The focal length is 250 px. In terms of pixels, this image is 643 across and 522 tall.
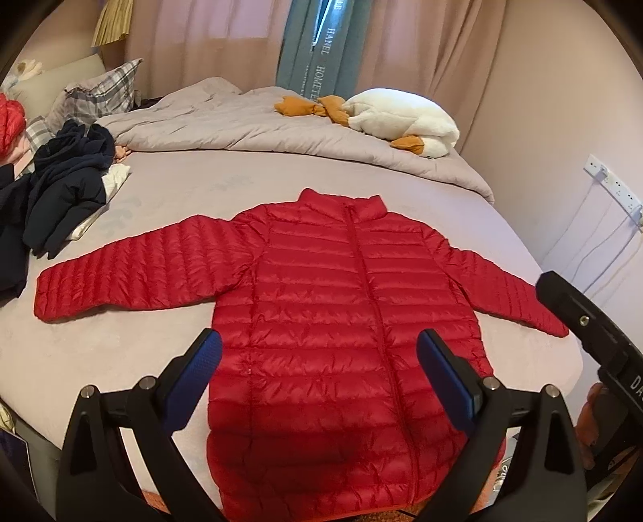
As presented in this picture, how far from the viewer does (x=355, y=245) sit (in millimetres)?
431

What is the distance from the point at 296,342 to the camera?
0.280 m

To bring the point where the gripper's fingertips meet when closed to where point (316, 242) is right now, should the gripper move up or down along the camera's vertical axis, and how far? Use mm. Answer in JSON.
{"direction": "up", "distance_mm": 67}

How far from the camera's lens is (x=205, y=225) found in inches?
14.54

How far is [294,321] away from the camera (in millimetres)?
300

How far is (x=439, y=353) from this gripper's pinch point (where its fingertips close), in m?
0.064

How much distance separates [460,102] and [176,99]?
1.572 m

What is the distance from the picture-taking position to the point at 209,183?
524 mm

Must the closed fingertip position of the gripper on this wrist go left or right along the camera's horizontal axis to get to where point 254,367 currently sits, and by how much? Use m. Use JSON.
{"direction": "left", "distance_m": 0.075}

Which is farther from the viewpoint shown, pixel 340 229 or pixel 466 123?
pixel 466 123

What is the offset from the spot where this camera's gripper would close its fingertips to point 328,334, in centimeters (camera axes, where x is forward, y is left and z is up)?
(16.3, -0.8, -5.4)

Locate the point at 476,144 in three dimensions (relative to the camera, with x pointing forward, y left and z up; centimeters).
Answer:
(118.5, -95.9, 72.8)

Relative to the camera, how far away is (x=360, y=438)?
0.662ft

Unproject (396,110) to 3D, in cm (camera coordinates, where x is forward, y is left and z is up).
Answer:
(73.1, -26.4, 54.1)

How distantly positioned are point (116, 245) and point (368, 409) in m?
0.452

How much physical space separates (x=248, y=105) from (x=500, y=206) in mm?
1338

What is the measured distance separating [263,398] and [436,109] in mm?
1005

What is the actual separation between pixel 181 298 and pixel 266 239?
0.548 ft

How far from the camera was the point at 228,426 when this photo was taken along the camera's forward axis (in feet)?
0.654

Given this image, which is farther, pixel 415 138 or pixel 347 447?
pixel 415 138

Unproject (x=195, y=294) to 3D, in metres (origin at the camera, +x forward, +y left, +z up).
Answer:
(0.303, 0.173, -0.045)

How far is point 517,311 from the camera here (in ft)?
1.234

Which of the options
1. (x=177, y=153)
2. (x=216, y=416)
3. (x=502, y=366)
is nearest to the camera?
(x=216, y=416)

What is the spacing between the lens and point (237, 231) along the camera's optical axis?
0.386 metres

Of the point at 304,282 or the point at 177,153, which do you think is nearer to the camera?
the point at 304,282

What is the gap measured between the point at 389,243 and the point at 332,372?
0.271 m

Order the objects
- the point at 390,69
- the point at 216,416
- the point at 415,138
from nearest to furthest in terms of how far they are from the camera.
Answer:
1. the point at 216,416
2. the point at 415,138
3. the point at 390,69
